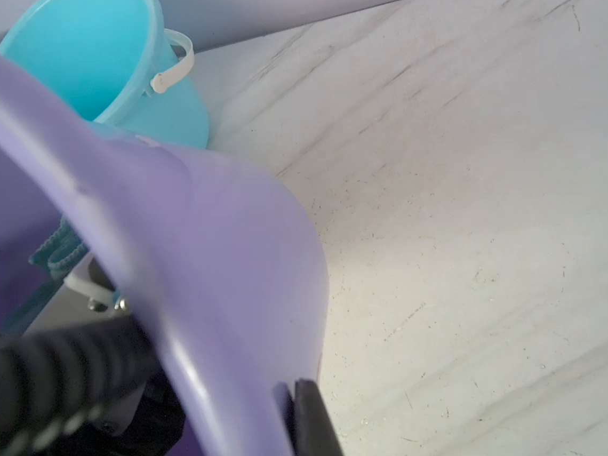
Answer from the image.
<question>Okay, how far behind the spot at pixel <566, 392> does the spot at pixel <463, 56> sit, in meters? Answer in a sentence.</question>
<answer>The additional distance from the camera to the spot at pixel <463, 56>, beyond the spot at pixel <566, 392>, is 0.102 metres.</answer>
<question>Between the spot at pixel <396, 44> and the spot at pixel <87, 154>, which is at greater depth? Answer in a sentence.</question>
<answer>Of the two, the spot at pixel <396, 44> and the spot at pixel <87, 154>, the farther is the spot at pixel <396, 44>.</answer>
<question>So which is further, the spot at pixel <513, 319> or the spot at pixel <293, 160>? Answer in a sentence.</question>
<answer>From the camera's viewpoint, the farther of the spot at pixel <513, 319> and the spot at pixel <293, 160> is the spot at pixel <293, 160>.</answer>
<question>What's the as-the-crow-flies distance from the spot at pixel <396, 44> to the spot at pixel <583, 23>, in meters? Answer in a sentence.</question>
<answer>The estimated distance from the spot at pixel <583, 23> to the spot at pixel <396, 44> is 0.208 metres.</answer>
<question>What's the distance from my viewpoint to the spot at pixel <583, 23>, in meters? Answer in a sentence.</question>
<answer>Along the camera's viewing axis, the spot at pixel <583, 23> is 0.428 metres out.</answer>
<question>Find the real distance, not the image one, between the spot at pixel <566, 392> and the spot at pixel <87, 154>. Give it in meters. Answer in a sentence.</question>
<answer>The spot at pixel <566, 392> and the spot at pixel <87, 154> are 0.417 metres apart.</answer>
